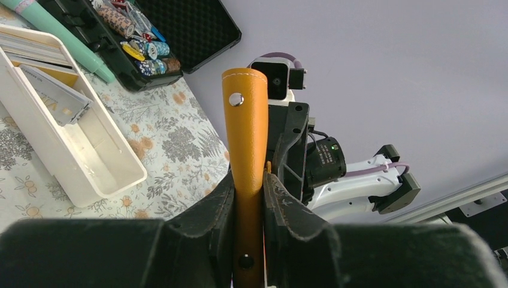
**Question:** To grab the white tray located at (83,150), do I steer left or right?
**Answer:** Left.

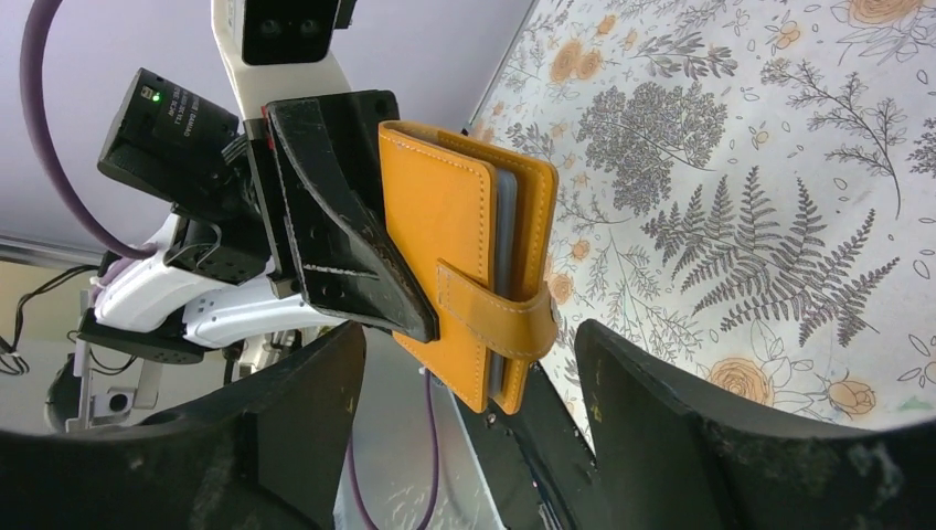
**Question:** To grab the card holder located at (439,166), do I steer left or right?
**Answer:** Left.

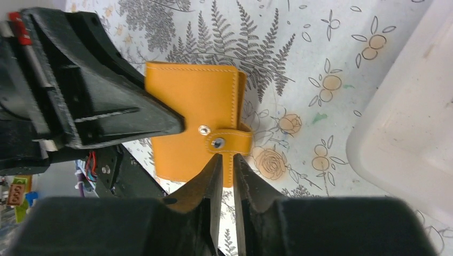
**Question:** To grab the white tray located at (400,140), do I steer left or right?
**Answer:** Right.

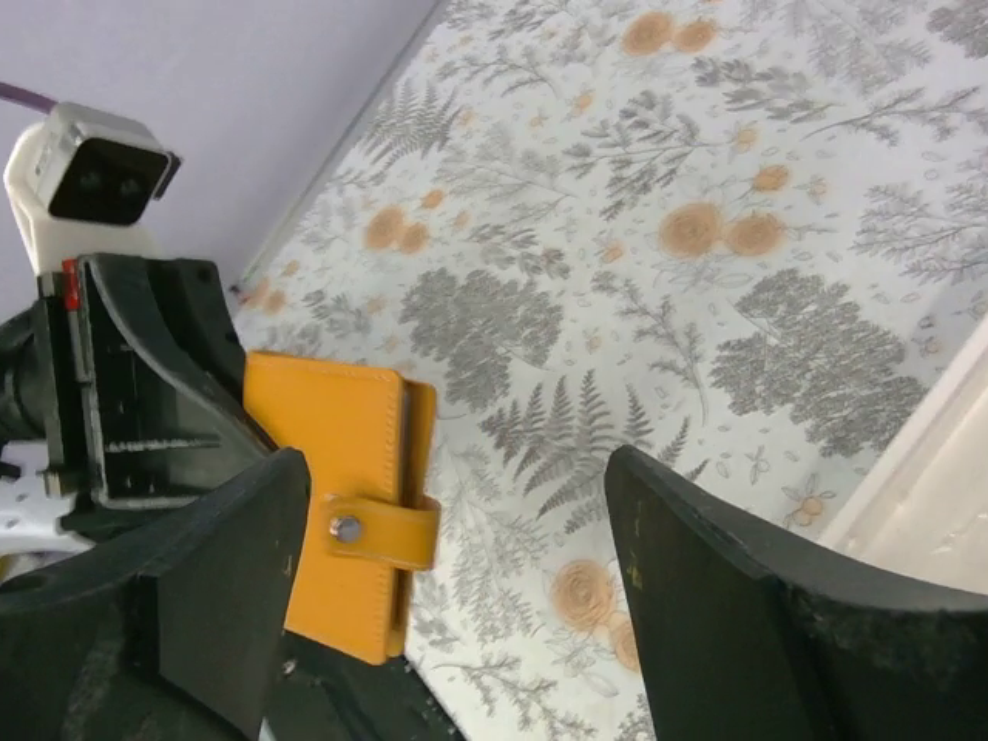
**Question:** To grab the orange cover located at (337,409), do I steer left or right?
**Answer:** Left.

